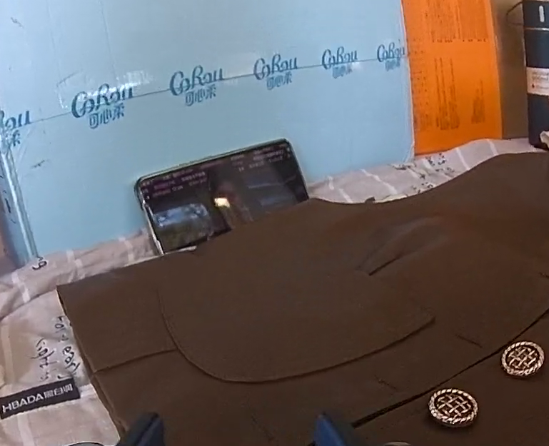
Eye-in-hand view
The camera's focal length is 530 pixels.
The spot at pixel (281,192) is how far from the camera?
49.9 centimetres.
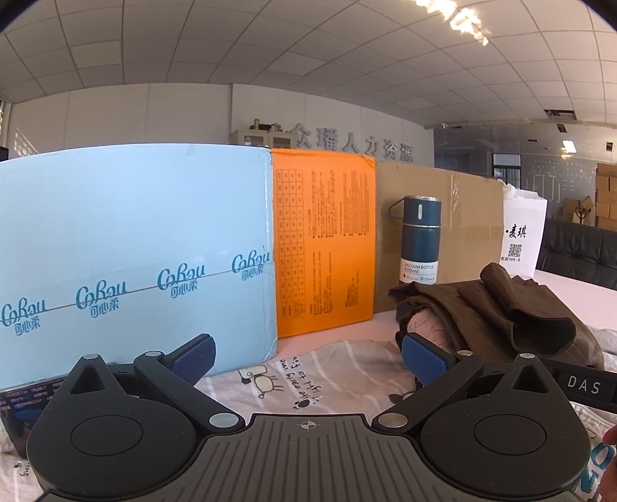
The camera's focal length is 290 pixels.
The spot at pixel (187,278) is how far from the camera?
28.3 centimetres.
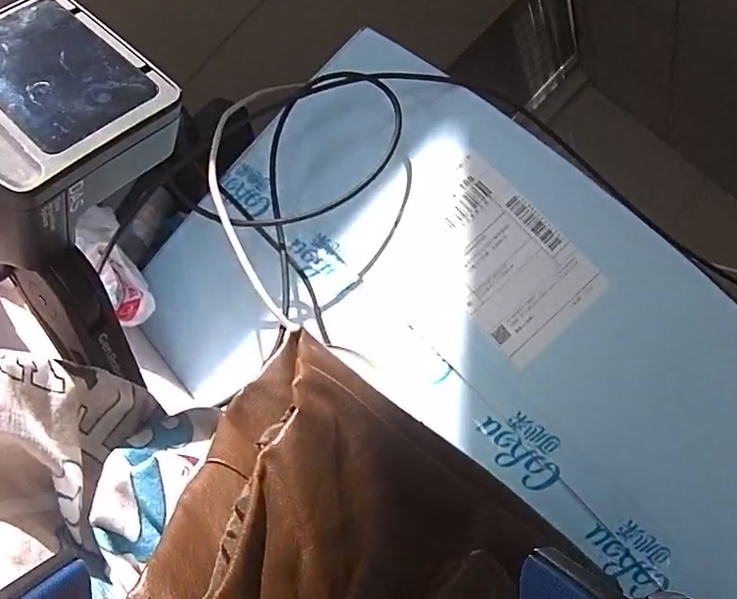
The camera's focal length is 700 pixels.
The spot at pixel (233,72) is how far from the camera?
229.9 centimetres.
